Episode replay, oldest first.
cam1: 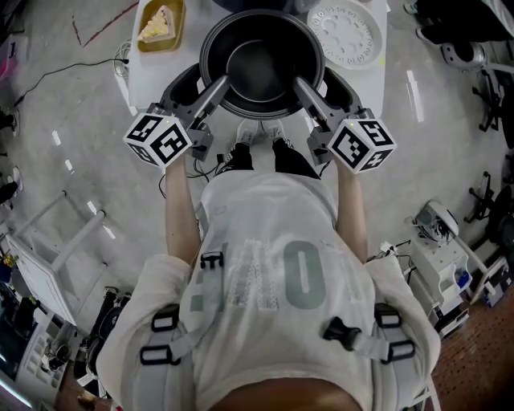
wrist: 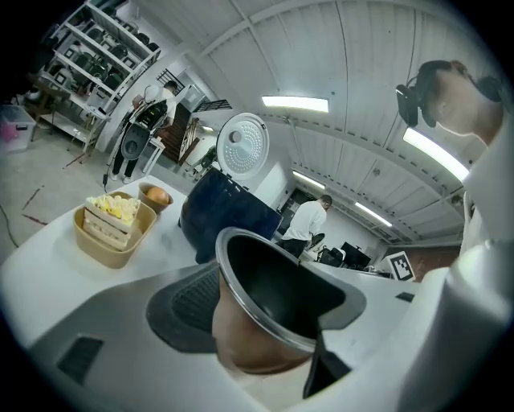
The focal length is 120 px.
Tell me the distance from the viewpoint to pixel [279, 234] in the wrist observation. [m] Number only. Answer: 5.22
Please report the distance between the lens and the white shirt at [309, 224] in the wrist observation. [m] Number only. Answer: 1.34
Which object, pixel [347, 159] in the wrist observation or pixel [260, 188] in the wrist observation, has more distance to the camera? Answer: pixel [260, 188] in the wrist observation
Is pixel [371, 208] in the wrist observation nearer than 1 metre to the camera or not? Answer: no
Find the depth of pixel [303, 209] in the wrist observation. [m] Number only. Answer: 1.45
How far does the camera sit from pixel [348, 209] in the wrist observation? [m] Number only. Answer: 4.07
